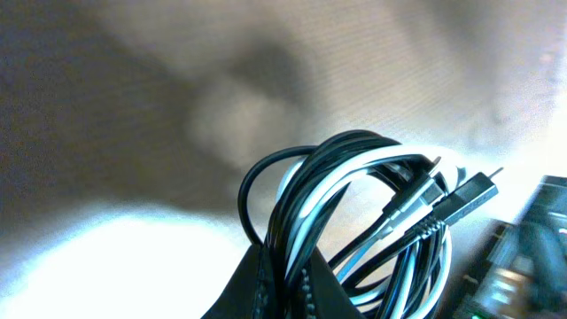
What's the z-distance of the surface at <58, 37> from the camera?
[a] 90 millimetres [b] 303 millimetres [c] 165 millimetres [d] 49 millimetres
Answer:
[a] 90 millimetres
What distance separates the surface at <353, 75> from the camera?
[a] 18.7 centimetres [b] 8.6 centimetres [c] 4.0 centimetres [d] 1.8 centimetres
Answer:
[a] 18.7 centimetres
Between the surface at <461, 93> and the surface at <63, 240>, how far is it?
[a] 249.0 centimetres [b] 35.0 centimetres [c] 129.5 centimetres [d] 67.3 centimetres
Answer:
[b] 35.0 centimetres
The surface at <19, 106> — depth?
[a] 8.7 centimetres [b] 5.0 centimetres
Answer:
[a] 8.7 centimetres
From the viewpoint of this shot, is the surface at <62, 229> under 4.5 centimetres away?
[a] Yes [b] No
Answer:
[b] No
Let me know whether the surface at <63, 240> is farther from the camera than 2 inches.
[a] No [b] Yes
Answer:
[b] Yes
